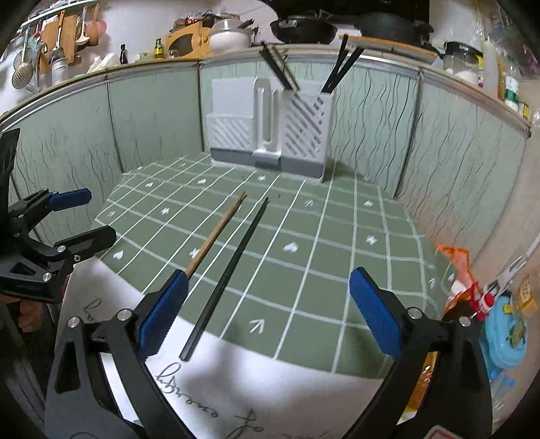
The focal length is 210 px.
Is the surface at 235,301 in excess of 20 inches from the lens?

No.

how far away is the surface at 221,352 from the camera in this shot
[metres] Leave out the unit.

0.139

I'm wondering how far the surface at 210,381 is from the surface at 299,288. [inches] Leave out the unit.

4.7

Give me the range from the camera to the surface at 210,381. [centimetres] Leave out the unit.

11.7

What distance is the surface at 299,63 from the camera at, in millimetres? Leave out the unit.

550

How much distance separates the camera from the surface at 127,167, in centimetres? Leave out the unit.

68.4

